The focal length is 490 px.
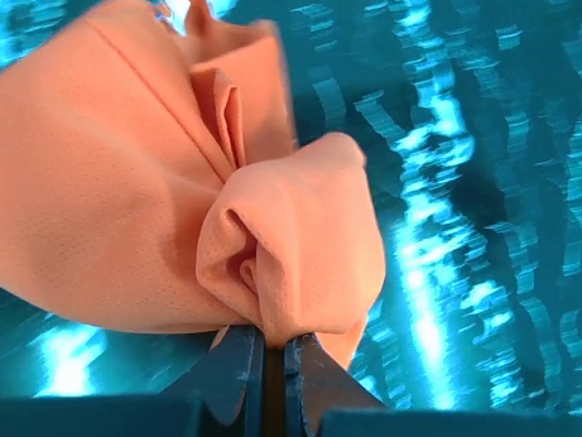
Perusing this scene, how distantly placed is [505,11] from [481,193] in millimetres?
139

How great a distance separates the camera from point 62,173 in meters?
0.142

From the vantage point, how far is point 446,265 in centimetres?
36.7

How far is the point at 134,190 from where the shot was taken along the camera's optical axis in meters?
0.143

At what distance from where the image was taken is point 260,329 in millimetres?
123

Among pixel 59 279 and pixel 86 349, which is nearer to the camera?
pixel 59 279

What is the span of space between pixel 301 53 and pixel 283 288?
24.6 cm

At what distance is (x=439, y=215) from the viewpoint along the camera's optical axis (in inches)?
14.40

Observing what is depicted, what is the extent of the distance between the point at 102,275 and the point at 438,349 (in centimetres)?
29.0

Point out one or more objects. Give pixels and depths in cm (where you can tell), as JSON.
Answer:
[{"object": "orange shirt", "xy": [106, 187], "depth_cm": 14.3}, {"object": "small white label", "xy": [174, 3]}]

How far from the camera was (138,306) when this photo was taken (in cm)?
14.0

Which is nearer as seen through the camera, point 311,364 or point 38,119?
point 311,364

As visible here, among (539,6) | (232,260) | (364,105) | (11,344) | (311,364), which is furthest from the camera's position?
(539,6)

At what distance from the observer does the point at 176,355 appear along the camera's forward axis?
11.94 inches

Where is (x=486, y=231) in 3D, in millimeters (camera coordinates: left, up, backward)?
(-150, -11, -379)

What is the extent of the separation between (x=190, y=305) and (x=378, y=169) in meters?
0.237

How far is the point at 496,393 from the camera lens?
382 mm

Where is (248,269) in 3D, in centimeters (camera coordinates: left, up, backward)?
(1.1, -1.4, -13.0)
